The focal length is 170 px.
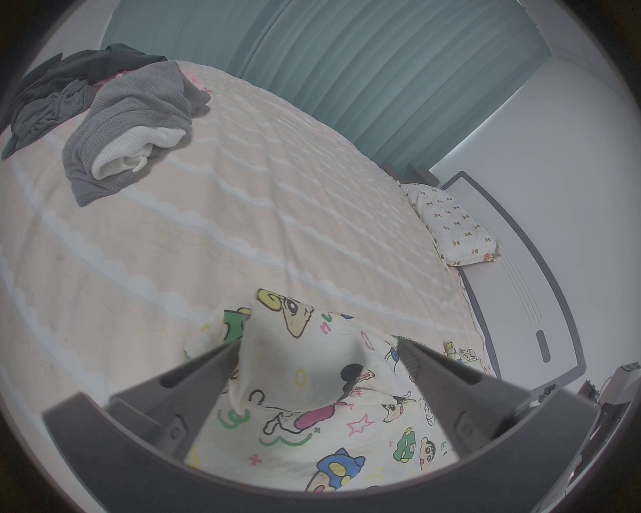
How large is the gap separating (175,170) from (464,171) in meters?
1.664

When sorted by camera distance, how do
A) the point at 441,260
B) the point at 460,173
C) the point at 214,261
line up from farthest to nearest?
1. the point at 460,173
2. the point at 441,260
3. the point at 214,261

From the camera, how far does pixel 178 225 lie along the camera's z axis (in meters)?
0.132

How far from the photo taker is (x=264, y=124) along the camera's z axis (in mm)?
373

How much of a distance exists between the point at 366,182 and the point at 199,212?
57.3cm

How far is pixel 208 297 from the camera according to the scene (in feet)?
0.392

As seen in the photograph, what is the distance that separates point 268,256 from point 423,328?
0.300m

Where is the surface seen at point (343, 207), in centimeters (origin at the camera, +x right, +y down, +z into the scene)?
(5.0, -9.9, 34.3)

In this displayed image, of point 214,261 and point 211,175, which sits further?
point 211,175

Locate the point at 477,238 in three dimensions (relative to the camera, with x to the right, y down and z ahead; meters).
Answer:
(0.832, -0.096, 0.704)

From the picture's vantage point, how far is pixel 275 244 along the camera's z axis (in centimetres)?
18.0

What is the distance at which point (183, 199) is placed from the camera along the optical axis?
0.147 metres

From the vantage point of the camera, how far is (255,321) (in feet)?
0.267

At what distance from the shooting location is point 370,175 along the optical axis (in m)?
0.709

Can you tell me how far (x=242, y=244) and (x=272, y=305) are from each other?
3.67 inches

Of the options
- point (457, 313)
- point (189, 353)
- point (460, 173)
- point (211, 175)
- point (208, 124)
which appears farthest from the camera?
point (460, 173)

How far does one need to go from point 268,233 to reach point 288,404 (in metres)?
0.155

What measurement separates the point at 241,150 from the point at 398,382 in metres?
0.395

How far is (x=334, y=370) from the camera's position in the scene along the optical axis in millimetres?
98

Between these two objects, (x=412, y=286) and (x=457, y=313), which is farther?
(x=457, y=313)

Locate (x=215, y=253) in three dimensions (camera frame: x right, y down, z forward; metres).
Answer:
(-0.093, -0.003, 0.141)

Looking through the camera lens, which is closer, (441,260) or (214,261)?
(214,261)

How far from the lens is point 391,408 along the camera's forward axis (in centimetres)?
12.7
